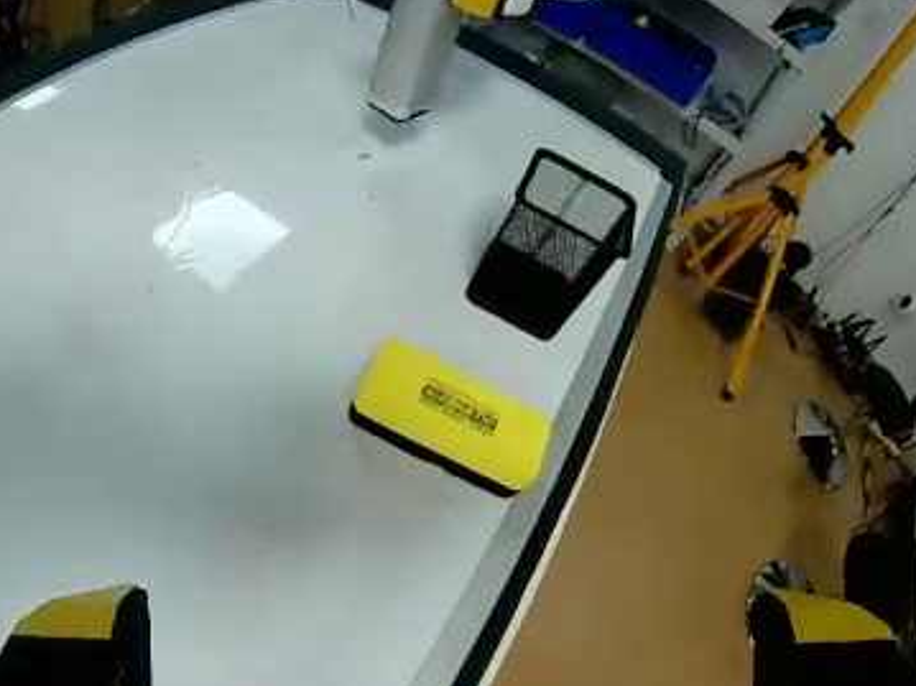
longest dimension the eraser near (447,419)
[inches]
=> 4.3 inches.
What depth does the camera see the eraser near (447,419) at? [inches]
=> 11.5 inches.
